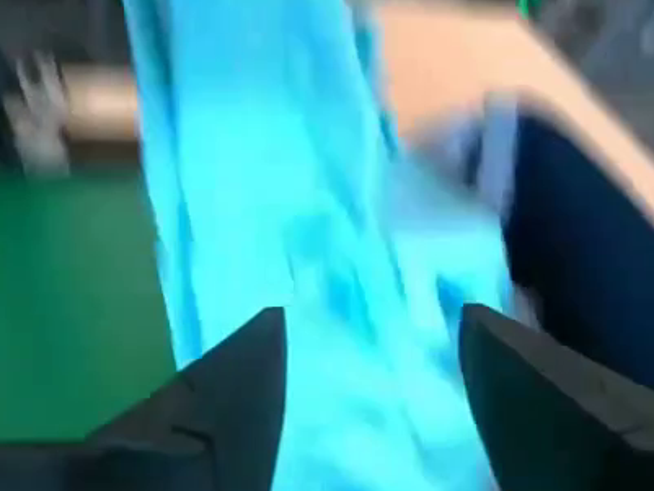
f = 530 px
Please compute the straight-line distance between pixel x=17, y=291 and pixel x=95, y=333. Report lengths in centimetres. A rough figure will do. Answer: Approximately 10 centimetres.
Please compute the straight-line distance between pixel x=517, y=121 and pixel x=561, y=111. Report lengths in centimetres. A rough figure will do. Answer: Approximately 74 centimetres.
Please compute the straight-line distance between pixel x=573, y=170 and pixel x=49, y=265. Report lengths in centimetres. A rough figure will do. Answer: Approximately 55 centimetres.
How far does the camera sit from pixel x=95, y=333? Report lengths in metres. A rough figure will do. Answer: About 0.56 metres from the camera.
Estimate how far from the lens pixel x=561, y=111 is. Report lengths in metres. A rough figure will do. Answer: About 1.09 metres from the camera.
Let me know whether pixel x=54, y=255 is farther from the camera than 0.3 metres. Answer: Yes.
